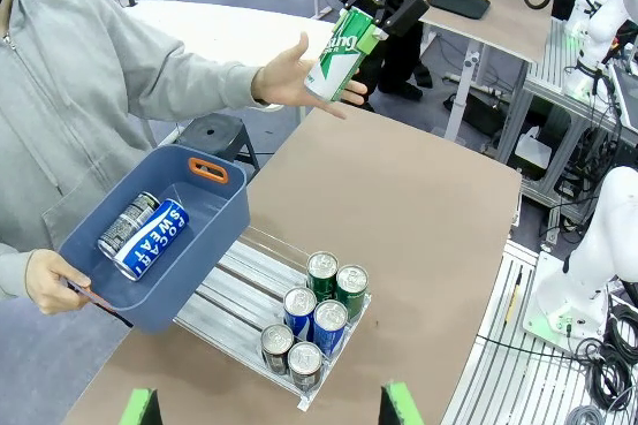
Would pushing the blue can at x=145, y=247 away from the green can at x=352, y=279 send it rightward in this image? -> no
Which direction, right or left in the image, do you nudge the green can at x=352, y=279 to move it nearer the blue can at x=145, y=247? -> left
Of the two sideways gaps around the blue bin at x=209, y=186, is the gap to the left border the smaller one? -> yes
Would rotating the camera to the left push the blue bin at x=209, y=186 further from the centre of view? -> no
